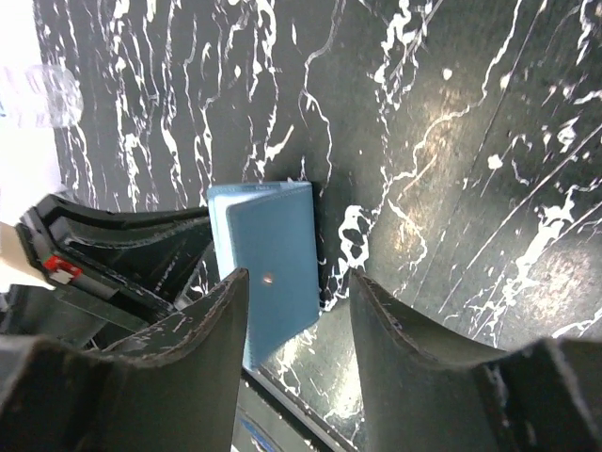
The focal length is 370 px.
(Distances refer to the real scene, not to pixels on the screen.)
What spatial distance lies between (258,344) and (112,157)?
33.4 cm

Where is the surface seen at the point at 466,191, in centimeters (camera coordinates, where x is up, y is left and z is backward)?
(2.0, -8.3, -18.9)

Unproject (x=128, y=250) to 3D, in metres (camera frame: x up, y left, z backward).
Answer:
(-0.013, 0.114, -0.237)

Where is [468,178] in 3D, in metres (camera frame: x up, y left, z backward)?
(0.026, -0.083, -0.186)

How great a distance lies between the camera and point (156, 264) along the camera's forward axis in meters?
0.260

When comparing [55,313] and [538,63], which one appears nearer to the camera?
[538,63]

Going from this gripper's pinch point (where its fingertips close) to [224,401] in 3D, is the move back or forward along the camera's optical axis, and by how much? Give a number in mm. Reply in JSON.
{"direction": "back", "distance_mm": 47}

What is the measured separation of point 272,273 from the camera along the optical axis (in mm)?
241

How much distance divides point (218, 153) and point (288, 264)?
12.3 cm

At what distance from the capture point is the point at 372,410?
10.4cm

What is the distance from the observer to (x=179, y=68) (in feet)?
1.028

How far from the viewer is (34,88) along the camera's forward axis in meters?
0.416

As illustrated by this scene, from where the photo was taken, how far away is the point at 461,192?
191 millimetres

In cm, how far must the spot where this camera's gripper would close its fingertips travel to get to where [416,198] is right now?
9.5

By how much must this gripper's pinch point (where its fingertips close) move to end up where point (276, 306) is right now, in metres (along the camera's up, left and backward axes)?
(-0.032, 0.018, -0.100)

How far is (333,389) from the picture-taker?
30.2 cm

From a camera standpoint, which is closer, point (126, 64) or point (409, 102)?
point (409, 102)

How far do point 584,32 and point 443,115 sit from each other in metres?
0.061

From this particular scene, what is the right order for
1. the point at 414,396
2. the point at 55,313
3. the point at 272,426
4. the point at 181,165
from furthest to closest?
the point at 272,426, the point at 181,165, the point at 55,313, the point at 414,396

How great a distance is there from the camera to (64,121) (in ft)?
1.503

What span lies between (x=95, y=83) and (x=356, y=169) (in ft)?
1.190

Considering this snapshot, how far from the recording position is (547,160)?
0.162 metres

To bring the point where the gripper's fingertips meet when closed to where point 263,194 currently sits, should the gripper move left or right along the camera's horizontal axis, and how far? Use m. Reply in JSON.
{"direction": "left", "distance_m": 0.023}

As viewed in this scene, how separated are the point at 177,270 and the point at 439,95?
0.694 ft

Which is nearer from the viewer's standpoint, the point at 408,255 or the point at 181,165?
the point at 408,255

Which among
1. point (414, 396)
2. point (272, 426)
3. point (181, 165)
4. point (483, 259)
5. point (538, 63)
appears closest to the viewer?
point (414, 396)

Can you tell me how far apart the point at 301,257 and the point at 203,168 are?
137 mm
